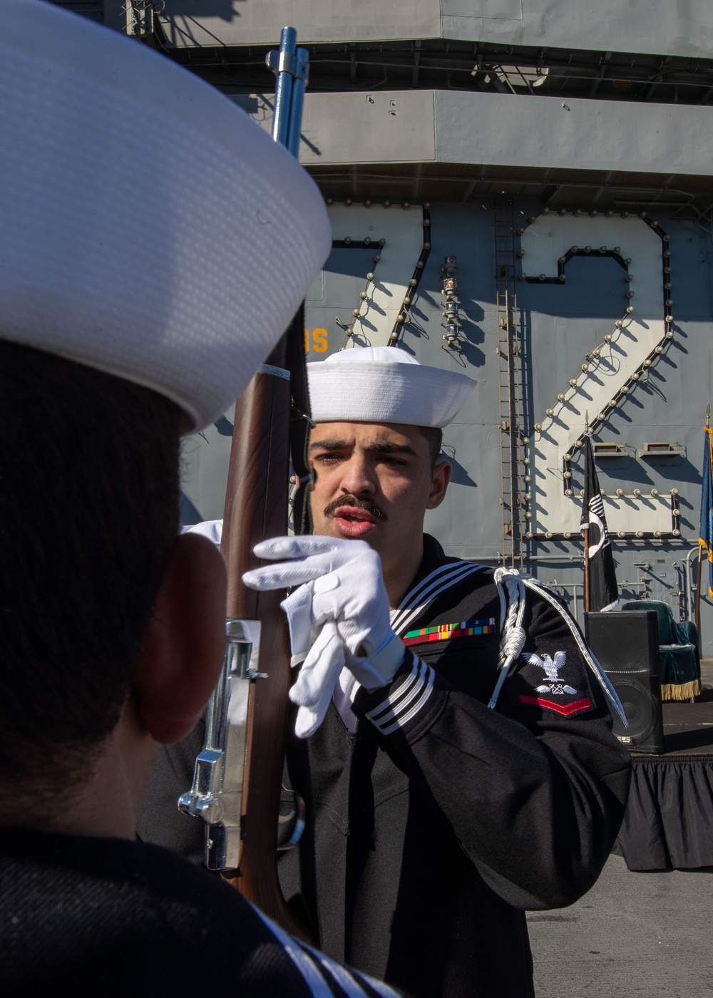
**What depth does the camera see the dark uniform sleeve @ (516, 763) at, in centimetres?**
134.9 cm

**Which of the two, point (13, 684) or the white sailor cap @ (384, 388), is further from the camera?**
the white sailor cap @ (384, 388)

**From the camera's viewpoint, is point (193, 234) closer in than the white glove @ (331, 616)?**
yes

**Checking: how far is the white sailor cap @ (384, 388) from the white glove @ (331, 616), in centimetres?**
46.7 cm

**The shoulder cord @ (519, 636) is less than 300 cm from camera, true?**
yes

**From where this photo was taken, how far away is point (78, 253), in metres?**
0.798 m

